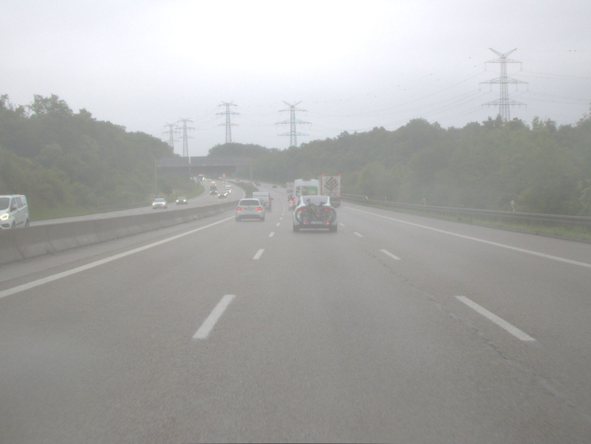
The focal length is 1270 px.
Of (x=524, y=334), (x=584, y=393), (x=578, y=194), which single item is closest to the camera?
(x=584, y=393)

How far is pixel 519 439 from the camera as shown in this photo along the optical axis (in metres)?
7.98

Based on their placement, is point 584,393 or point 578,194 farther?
point 578,194

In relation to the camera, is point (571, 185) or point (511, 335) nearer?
point (511, 335)

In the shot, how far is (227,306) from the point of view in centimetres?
1746

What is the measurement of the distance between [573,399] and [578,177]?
56.9 m

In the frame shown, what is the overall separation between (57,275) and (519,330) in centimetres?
1206

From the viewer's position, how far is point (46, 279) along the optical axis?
23307 millimetres

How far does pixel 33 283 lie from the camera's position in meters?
21.8

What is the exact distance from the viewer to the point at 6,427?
8.39 metres

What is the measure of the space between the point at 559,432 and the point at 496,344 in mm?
4990

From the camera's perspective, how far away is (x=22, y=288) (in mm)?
20931

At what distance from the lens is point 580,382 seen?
1043 centimetres

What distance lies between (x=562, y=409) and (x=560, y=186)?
5984 cm

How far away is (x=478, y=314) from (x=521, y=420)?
7595 millimetres

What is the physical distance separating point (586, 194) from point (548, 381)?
5438 centimetres

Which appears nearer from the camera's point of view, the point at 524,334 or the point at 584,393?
the point at 584,393

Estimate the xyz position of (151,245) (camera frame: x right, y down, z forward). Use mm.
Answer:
(-4256, 701, 37472)

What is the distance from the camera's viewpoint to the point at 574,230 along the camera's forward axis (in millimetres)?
46921

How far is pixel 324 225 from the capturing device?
52200mm

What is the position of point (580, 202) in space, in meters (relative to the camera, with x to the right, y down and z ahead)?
(14.13, -0.97, 63.01)

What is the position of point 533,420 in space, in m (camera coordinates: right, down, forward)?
(1.66, 1.37, 8.83)

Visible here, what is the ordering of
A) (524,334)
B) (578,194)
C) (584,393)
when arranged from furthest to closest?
(578,194), (524,334), (584,393)
